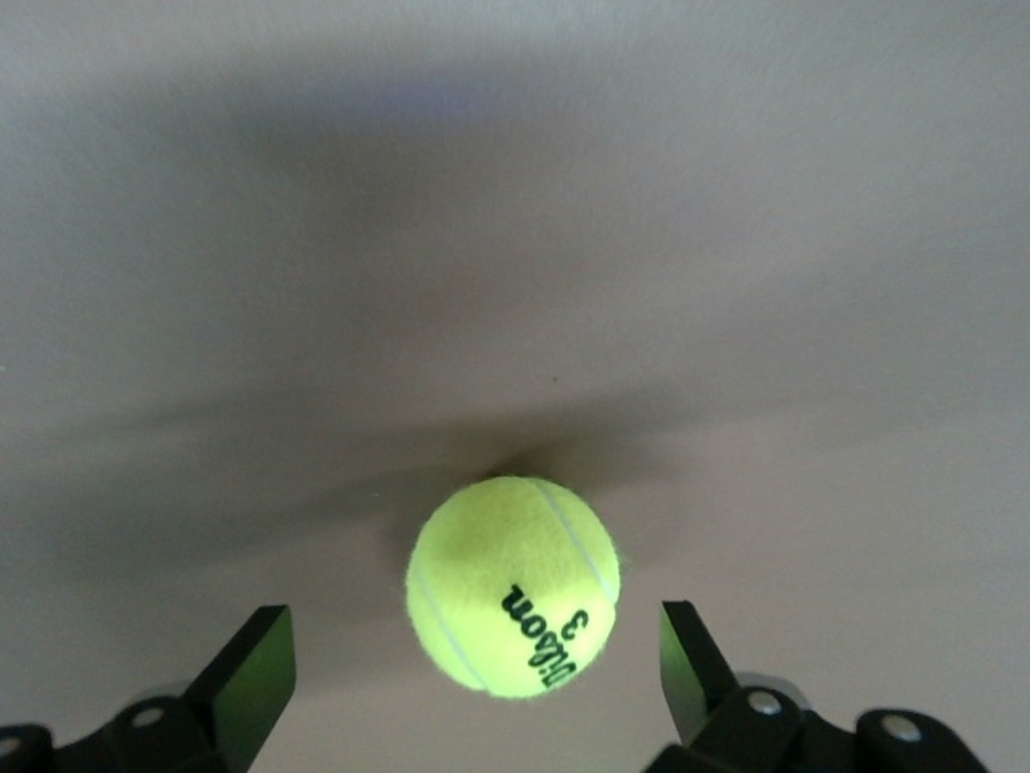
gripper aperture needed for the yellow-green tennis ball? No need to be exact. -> 65 millimetres
